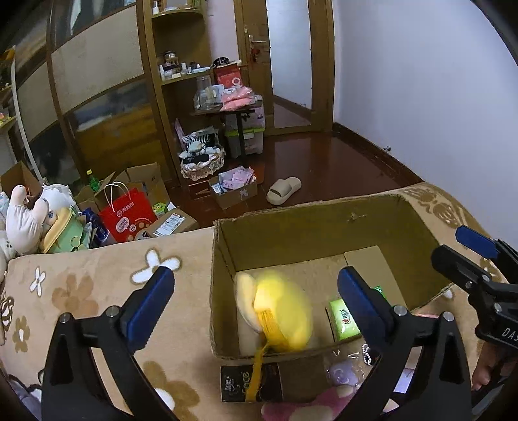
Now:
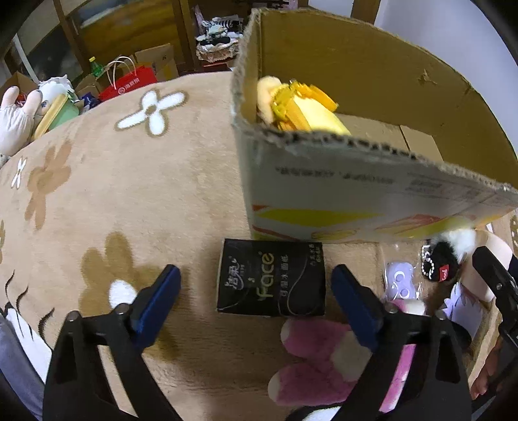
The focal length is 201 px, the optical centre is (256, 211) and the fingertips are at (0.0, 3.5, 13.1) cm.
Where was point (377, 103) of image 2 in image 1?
[318, 249]
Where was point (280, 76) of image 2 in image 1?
[248, 266]
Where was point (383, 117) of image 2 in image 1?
[327, 254]
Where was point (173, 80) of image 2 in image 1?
[167, 239]
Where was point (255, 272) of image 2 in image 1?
[240, 382]
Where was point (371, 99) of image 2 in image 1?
[312, 249]
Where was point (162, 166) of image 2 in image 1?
[173, 321]
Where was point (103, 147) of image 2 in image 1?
[124, 295]
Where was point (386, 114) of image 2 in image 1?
[329, 252]
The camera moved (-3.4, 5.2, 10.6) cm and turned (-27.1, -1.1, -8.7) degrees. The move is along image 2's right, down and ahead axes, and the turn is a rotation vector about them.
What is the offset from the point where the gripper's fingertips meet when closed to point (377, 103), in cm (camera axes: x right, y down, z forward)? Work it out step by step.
Same point in image 1: (318, 249)
Lens distortion: too large to triangulate
Estimated depth ≈ 15.9 cm
Right of the camera ≈ 12.7 cm
Down from the camera ≈ -11.3 cm
From the fingertips = (right, down, depth) − fingertips = (12.7, -11.3, 15.9) − (0.0, 3.5, 13.1) = (12.7, -14.8, 2.8) cm
Between the fingers? no
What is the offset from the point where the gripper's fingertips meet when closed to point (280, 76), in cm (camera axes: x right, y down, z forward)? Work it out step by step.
Same point in image 1: (248, 266)
Lens distortion: too large to triangulate
Estimated depth ≈ 14.8 cm
Right of the camera ≈ 2.1 cm
Down from the camera ≈ -12.0 cm
From the fingertips = (right, down, depth) − fingertips = (2.1, -12.0, 14.8) − (0.0, 3.5, 13.1) = (2.1, -15.5, 1.7) cm
Between the fingers? no
